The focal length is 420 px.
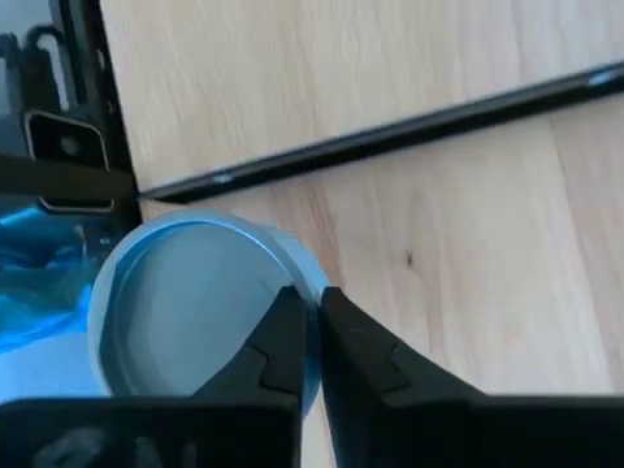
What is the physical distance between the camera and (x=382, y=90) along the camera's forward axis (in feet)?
0.477

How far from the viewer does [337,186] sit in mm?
192

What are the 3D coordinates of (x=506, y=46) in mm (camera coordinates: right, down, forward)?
(62, -60, 138)

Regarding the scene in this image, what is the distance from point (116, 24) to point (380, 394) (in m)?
0.175

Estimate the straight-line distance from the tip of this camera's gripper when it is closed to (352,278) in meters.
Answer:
0.084

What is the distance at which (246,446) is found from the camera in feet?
0.113

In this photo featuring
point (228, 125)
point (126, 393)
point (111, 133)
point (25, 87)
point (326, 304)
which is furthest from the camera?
point (111, 133)

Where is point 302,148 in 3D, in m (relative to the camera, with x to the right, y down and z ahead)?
(-0.004, -0.031, 0.152)

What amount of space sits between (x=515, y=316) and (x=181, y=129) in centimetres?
15.4

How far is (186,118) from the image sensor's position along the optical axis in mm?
159

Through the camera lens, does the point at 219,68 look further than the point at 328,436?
No

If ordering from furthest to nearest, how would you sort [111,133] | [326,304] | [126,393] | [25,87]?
[111,133]
[25,87]
[126,393]
[326,304]

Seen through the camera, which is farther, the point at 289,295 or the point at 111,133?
the point at 111,133

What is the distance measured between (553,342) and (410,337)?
0.055 meters

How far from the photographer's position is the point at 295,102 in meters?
0.151

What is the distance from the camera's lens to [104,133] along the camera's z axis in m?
0.201

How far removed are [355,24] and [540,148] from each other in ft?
0.296

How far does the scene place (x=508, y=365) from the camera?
18.1 centimetres

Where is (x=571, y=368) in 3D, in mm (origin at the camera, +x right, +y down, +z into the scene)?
(103, 54, 177)

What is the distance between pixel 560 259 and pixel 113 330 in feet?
0.550

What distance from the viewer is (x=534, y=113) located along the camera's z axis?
0.566 feet

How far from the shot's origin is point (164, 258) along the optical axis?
11.7 centimetres

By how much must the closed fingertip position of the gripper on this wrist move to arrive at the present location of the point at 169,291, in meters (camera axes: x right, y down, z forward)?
(-0.042, -0.001, 0.008)

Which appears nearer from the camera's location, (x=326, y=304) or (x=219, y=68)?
(x=326, y=304)

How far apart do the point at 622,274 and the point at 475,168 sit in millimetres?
68

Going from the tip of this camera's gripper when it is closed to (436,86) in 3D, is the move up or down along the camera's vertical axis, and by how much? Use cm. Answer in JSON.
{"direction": "up", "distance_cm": 6.7}

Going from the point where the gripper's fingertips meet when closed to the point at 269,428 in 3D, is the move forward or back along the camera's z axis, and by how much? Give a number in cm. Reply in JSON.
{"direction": "back", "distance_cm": 7.6}
